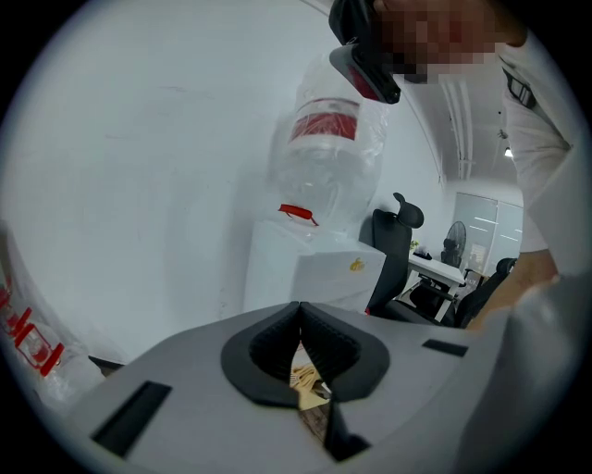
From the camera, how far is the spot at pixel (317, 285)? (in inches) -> 8.9 inches
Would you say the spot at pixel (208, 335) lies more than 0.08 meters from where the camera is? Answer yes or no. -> no
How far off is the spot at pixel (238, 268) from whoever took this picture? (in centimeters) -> 42.4 centimeters
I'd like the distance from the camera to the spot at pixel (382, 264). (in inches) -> 13.3 inches
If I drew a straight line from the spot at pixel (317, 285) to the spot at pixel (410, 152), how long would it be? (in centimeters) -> 140.2 centimeters
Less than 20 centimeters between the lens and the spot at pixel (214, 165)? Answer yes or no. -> no
